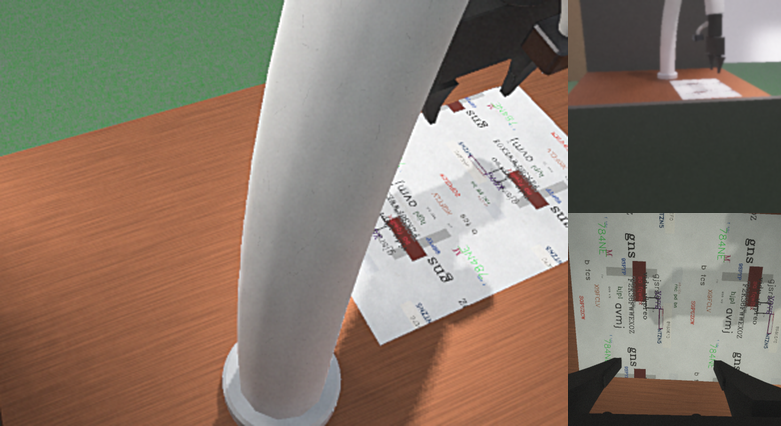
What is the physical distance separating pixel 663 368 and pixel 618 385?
0.225ft

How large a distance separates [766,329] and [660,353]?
14.0cm

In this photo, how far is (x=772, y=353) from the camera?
7.25 inches

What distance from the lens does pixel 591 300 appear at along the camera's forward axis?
0.608 feet

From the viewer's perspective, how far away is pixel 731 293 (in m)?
0.17

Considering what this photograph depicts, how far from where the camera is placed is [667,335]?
0.618ft

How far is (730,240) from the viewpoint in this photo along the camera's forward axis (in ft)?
0.52

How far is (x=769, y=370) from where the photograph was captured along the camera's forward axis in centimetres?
19.0

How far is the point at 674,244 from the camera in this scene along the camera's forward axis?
16.5 cm

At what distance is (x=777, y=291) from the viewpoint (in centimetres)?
16.8

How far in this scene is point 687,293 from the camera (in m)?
0.17

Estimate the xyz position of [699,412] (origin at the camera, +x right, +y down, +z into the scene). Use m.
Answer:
(0.036, 0.133, 0.210)

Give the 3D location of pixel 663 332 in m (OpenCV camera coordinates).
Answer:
(-0.014, 0.017, 0.188)

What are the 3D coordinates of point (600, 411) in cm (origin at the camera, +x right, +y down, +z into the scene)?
(-10.5, 13.2, 21.9)
